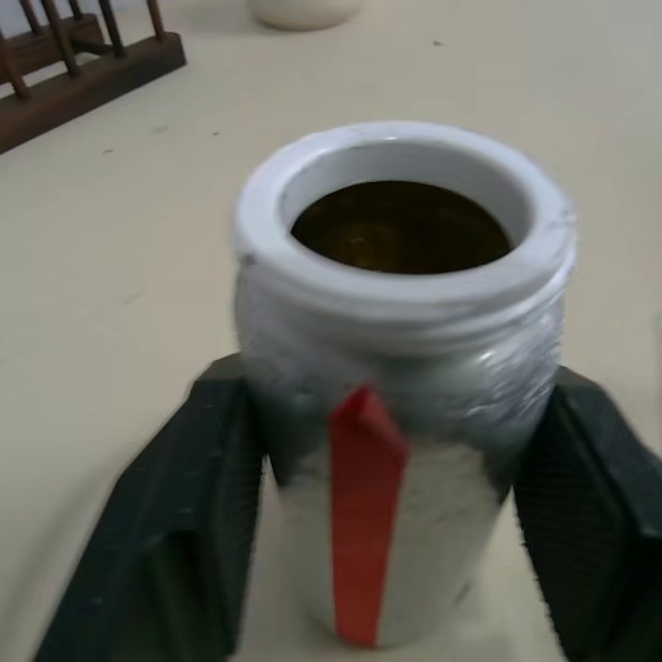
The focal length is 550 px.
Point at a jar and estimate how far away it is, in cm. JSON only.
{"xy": [453, 350], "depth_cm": 5.8}
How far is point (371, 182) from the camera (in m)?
0.08
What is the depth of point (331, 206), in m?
0.08
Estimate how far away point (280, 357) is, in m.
0.07
